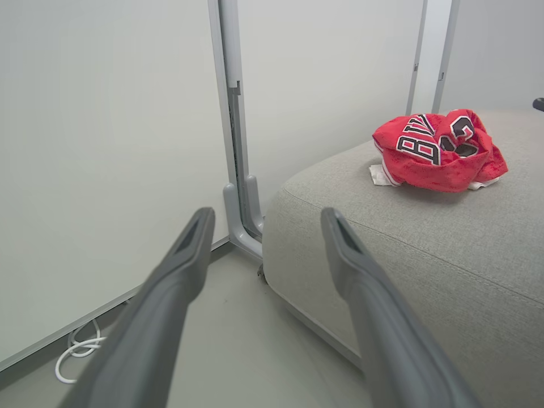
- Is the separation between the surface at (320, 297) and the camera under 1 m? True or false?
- true
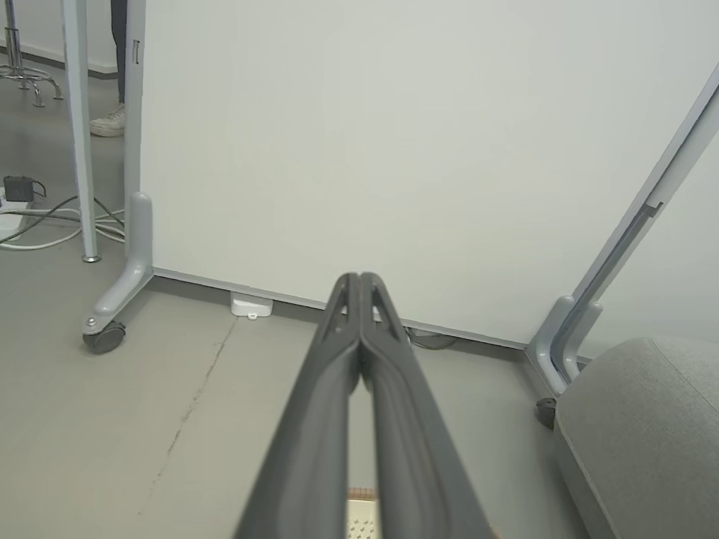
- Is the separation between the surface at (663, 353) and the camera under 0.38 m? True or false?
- false
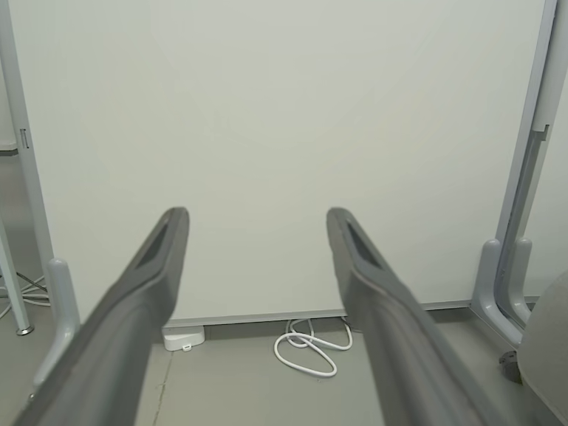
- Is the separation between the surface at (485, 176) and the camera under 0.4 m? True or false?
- false
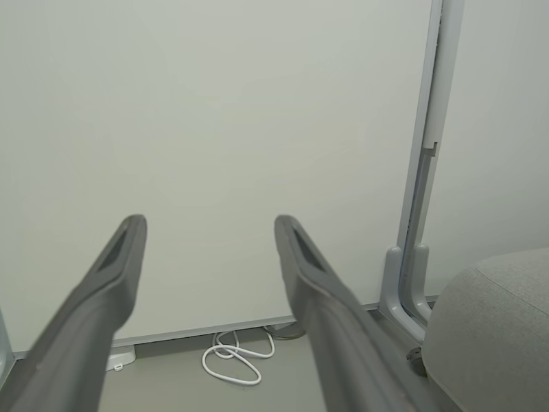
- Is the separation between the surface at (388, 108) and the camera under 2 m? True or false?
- true
